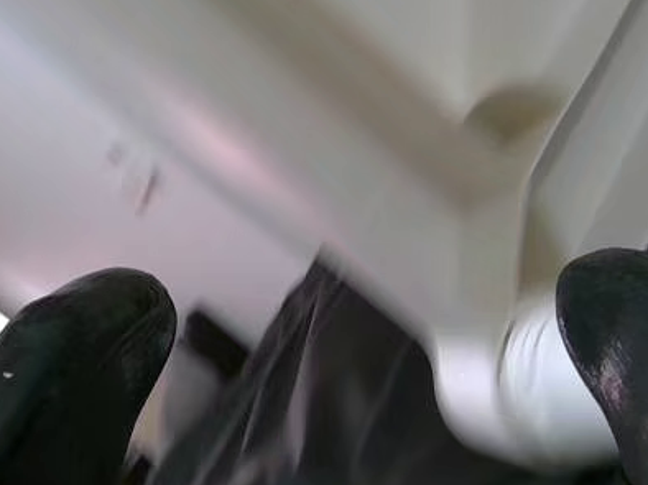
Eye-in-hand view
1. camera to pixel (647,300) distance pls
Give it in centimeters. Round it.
about 8 cm
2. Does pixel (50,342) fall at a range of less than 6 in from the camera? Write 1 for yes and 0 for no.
1
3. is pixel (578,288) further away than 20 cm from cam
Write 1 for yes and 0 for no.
0
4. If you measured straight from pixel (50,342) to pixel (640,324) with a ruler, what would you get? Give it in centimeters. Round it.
about 7 cm
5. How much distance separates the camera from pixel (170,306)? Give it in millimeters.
about 101 mm
